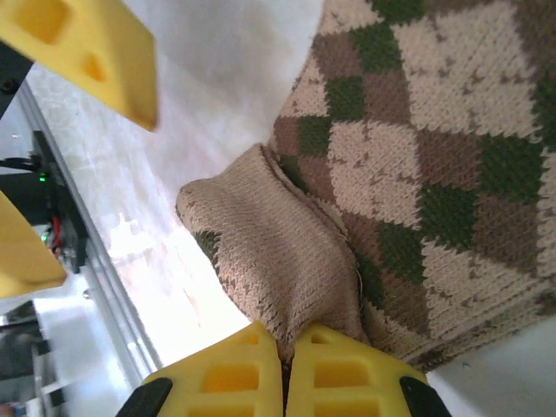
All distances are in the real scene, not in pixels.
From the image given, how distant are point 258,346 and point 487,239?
0.179ft

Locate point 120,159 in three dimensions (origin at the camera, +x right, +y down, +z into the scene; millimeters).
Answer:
(-112, -37, 241)

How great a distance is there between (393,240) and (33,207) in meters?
0.414

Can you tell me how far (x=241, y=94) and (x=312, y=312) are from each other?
0.089 m

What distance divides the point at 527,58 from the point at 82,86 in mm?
93

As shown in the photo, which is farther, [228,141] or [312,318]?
[228,141]

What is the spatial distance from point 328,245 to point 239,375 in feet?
0.125

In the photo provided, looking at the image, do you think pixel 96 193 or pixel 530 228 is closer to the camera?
pixel 530 228

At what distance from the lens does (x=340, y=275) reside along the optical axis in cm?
8.7

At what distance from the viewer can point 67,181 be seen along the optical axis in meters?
0.370

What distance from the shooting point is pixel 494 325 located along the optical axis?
75 mm

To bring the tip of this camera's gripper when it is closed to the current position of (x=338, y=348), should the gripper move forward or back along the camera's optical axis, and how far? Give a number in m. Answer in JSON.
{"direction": "back", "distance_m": 0.019}

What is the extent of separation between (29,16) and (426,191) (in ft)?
0.319

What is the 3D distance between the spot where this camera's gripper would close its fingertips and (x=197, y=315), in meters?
0.109

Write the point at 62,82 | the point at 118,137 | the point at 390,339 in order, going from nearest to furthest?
1. the point at 390,339
2. the point at 118,137
3. the point at 62,82

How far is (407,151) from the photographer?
0.080 meters

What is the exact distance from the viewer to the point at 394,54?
3.10 inches

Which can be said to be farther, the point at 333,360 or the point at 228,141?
the point at 228,141

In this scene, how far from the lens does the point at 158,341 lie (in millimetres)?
240

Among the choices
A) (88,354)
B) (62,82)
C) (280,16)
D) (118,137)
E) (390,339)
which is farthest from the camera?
(88,354)

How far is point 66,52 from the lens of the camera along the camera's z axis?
3.04 inches

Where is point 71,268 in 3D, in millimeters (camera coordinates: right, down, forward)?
(-231, 63, 379)

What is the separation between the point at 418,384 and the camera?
6.1 cm

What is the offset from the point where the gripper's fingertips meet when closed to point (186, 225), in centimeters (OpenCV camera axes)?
(-2.9, -3.1, 1.4)

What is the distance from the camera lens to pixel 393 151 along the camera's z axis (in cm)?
8.2

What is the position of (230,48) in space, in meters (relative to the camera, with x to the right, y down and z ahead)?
(-0.019, -0.064, 0.133)

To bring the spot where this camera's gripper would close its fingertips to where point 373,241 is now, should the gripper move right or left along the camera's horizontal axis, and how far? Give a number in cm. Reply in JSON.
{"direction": "right", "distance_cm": 2.4}
